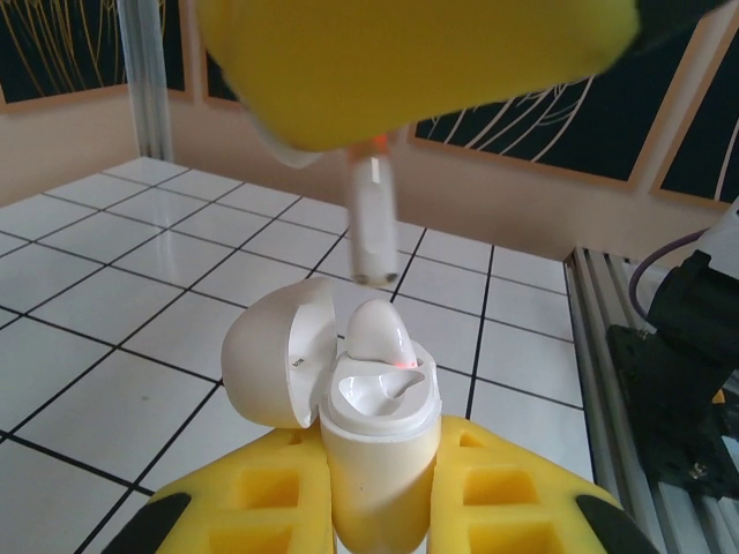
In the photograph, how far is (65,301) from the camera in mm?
431

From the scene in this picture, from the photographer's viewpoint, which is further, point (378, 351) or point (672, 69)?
point (672, 69)

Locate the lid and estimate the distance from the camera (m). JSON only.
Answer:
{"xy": [277, 367], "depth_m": 0.070}

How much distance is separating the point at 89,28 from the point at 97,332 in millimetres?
493

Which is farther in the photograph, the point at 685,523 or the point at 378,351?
the point at 685,523

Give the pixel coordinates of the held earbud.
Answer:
(372,214)

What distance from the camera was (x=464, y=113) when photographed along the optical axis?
653mm

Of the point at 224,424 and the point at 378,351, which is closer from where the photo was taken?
the point at 378,351

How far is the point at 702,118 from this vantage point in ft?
1.882

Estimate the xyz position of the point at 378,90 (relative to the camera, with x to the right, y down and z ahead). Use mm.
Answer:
(1, -20, 47)

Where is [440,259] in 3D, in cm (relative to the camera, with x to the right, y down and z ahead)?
(9.7, -2.7, 60.3)

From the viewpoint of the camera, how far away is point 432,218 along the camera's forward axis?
0.738m

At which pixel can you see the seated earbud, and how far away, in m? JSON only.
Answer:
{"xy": [377, 332], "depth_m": 0.091}

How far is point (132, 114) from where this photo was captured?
2.476 feet

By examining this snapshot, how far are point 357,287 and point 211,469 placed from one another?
0.449m

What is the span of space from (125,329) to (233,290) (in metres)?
0.112

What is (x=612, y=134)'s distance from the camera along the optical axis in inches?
24.10

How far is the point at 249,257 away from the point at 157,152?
39.6cm

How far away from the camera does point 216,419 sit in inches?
13.47

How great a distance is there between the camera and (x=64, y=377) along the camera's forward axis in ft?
1.163

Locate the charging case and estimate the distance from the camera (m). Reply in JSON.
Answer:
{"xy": [375, 450], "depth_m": 0.069}
